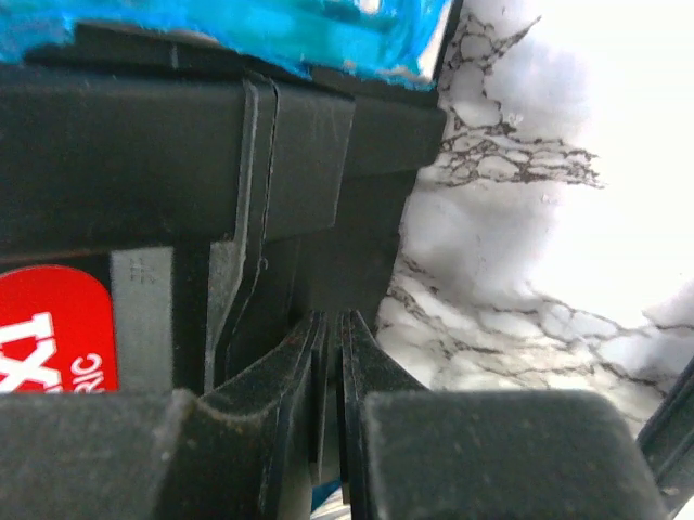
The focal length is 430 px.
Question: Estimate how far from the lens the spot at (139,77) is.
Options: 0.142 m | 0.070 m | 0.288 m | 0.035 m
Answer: 0.070 m

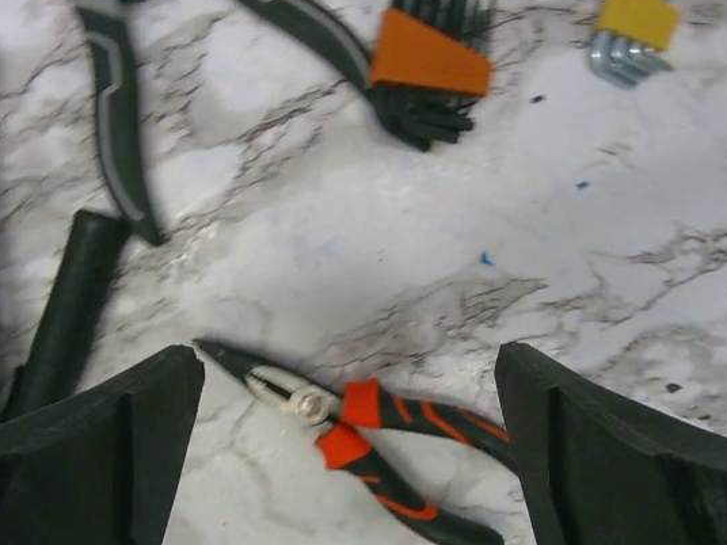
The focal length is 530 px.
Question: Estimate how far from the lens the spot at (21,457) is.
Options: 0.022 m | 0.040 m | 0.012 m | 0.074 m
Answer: 0.074 m

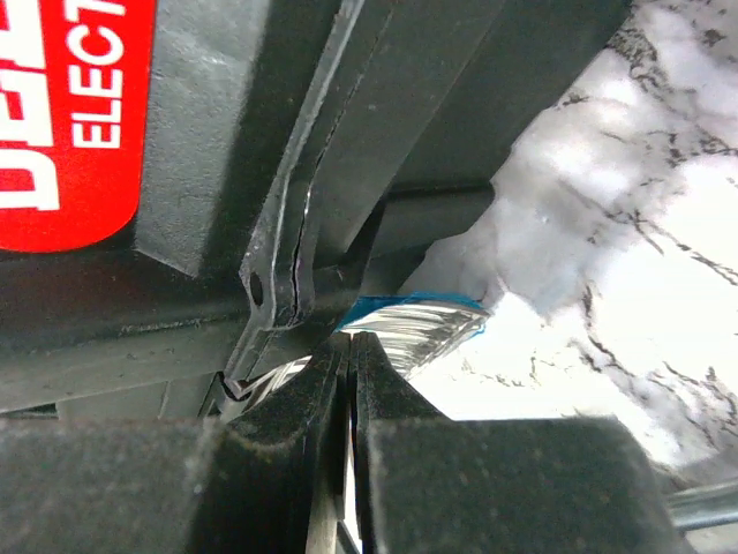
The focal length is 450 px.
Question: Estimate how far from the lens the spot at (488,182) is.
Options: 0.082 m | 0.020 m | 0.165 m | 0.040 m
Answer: 0.165 m

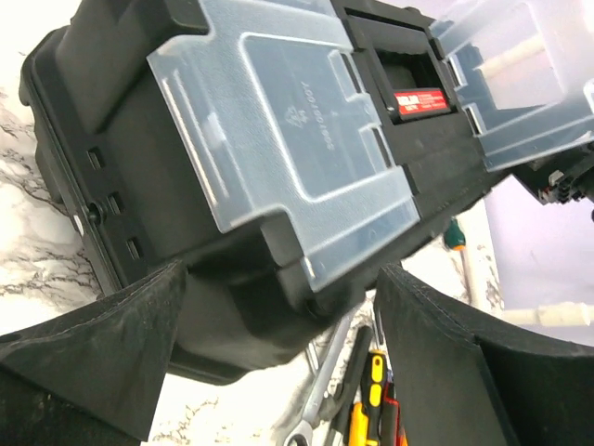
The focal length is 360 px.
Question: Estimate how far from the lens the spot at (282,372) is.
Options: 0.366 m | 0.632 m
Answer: 0.366 m

